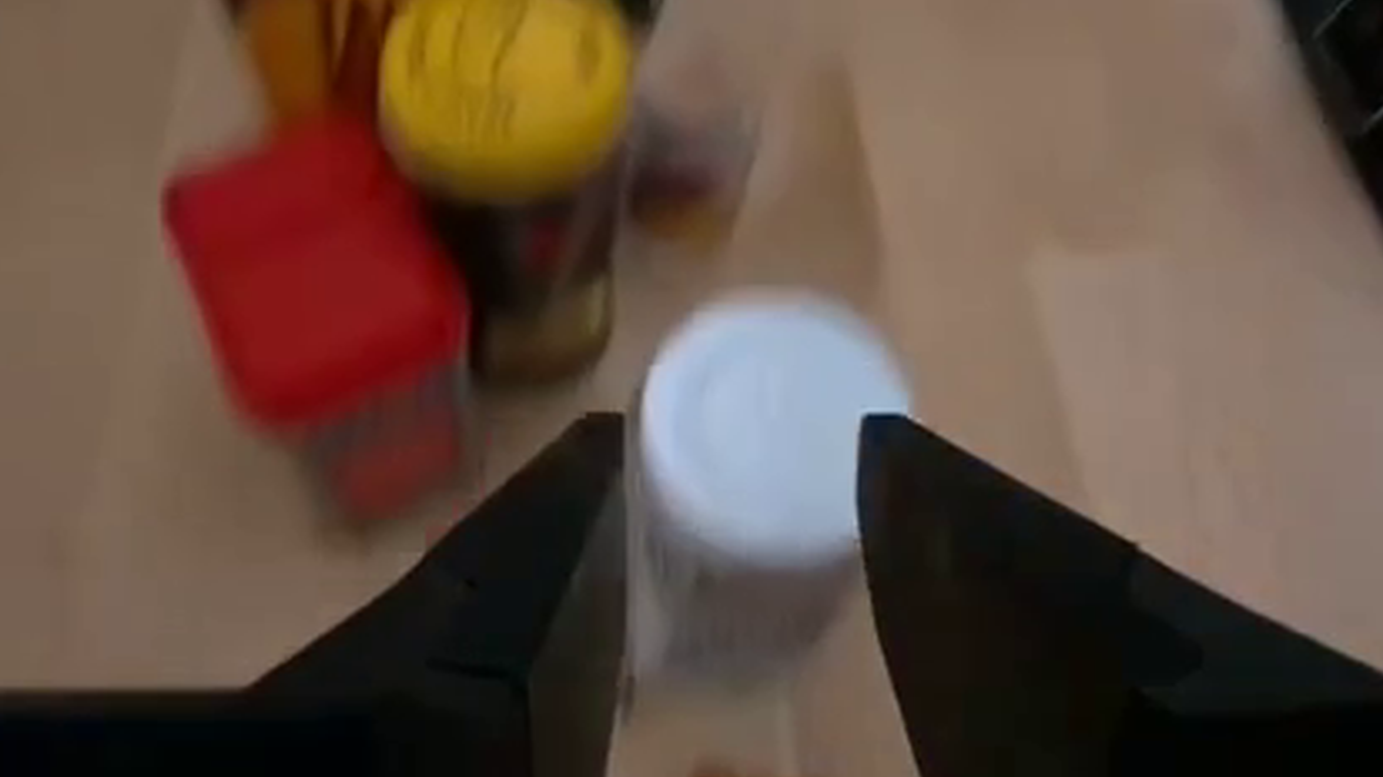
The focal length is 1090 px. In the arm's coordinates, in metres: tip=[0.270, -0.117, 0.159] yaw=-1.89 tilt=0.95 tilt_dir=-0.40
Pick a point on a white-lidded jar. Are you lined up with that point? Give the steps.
White-lidded jar: pixel (761, 473)
Going straight down, the gripper lands at: (620, 773)
Error right in the picture ~ 0.014 m
Error up in the picture ~ 0.027 m
Picture right, in the arm's axes = (cos(yaw), sin(yaw)) = (cos(-1.89), sin(-1.89)) = (-0.314, -0.949)
Picture up, in the arm's axes = (-sin(yaw), cos(yaw)) = (0.949, -0.314)
Move = error right * picture right + error up * picture up = 0.014 * (-0.314, -0.949) + 0.027 * (0.949, -0.314) = (0.021, -0.022) m
New position = tip + move = (0.270, -0.117) + (0.021, -0.022) = (0.291, -0.139) m
Length of the move = sqrt(0.021**2 + (-0.022)**2) = 0.030 m
Lined up (within 0.02 m)? 0.030 >= 0.02, so no
